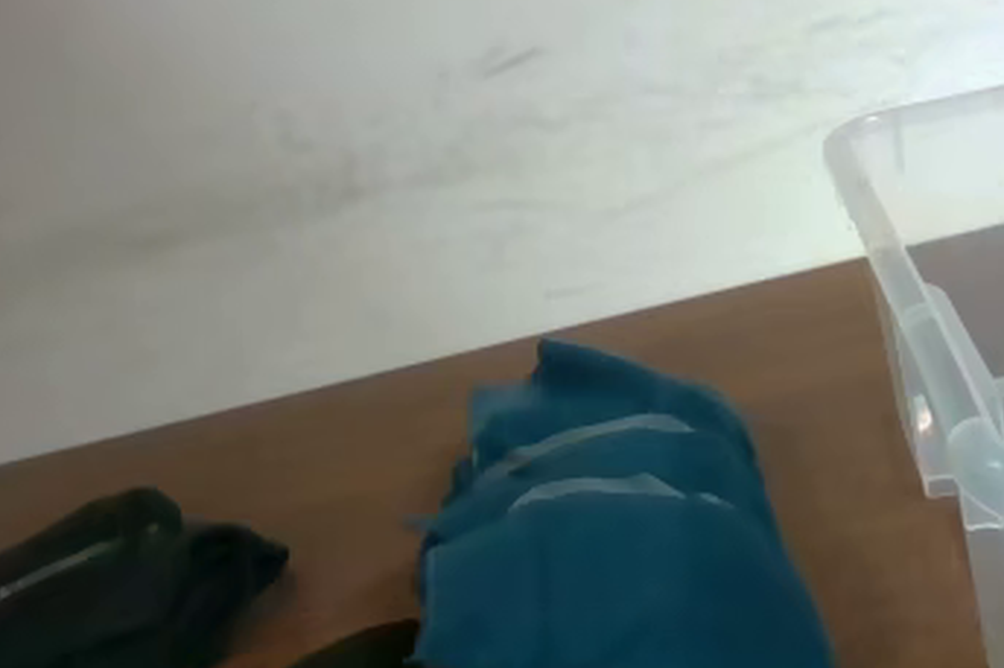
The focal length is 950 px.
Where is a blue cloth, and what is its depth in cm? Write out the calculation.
Location: (620, 646)
Edge pixels: (424, 587), (780, 542)
Apparent size = sqrt((780 - 424)^2 + (587 - 542)^2) = 359 px
Actual size ≈ 11.4 cm
Distance from the camera = focal length * actual size / apparent size = 950 * 11.4 / 359 = 30.2 cm
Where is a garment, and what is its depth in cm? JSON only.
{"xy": [89, 616], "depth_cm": 39.1}
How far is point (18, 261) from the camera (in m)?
0.605
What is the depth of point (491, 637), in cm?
26.7
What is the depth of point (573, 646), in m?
0.272
